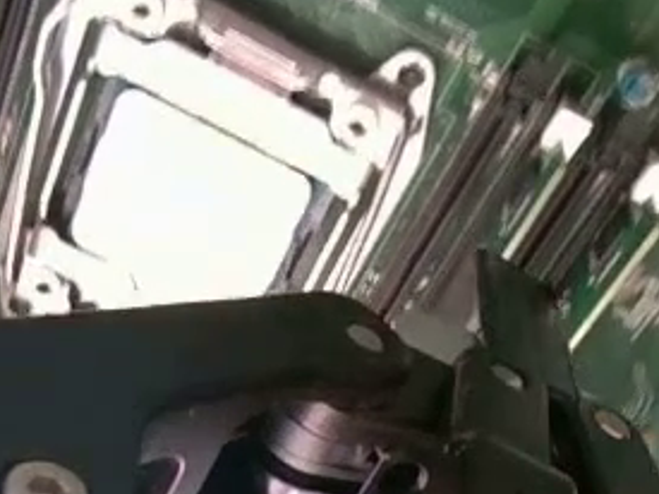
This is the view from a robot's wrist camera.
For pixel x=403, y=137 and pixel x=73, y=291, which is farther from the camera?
pixel x=73, y=291

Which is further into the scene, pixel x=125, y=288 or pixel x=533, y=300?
pixel x=125, y=288

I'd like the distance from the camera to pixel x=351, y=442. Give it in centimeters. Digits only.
11.1

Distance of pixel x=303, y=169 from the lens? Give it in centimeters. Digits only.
20.0

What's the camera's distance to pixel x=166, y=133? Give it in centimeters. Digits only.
20.1

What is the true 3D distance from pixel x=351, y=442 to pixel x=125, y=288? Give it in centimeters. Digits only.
12.0

